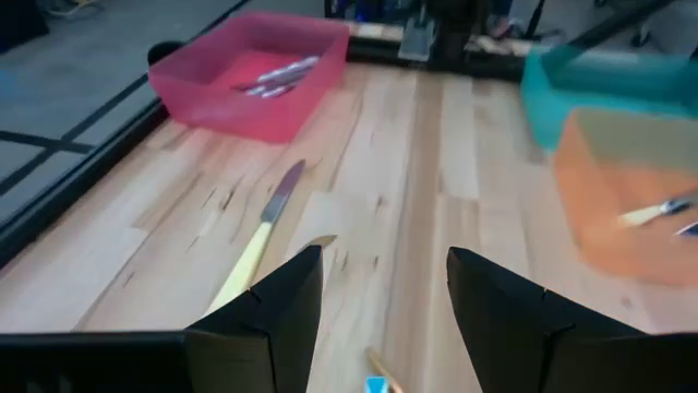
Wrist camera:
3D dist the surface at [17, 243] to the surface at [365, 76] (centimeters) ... 46.9
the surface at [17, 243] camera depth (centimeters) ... 30.6
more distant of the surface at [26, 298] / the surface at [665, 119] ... surface at [665, 119]
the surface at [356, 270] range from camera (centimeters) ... 31.0
